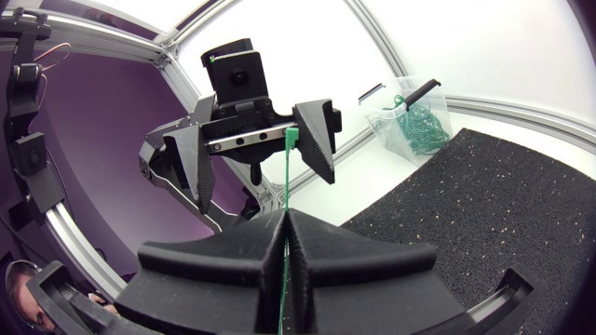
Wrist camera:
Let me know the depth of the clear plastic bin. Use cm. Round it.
~43 cm
